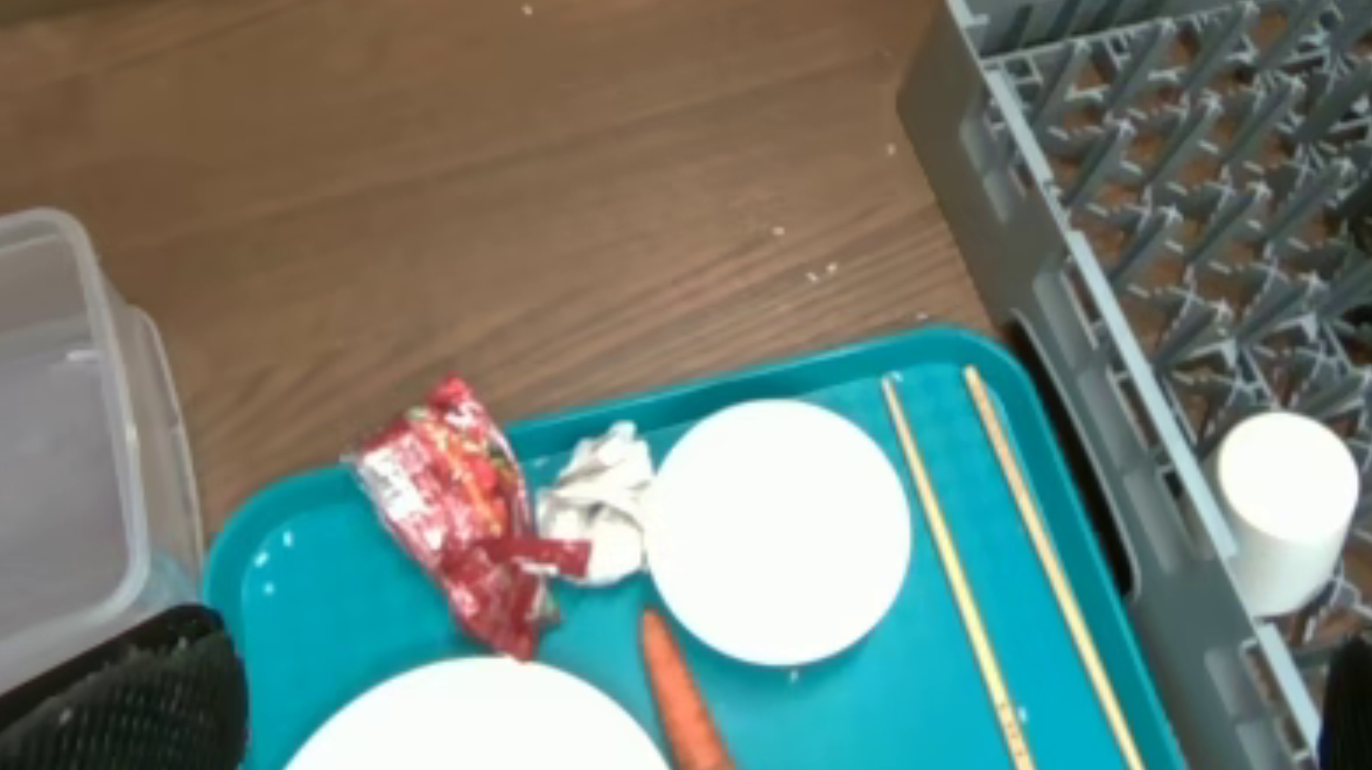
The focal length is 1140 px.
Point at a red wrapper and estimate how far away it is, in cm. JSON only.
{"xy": [467, 523], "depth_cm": 52.2}
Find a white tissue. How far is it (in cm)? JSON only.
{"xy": [596, 488], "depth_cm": 52.6}
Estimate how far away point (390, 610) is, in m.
0.524
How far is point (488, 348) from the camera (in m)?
0.590
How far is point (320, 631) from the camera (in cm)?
51.7
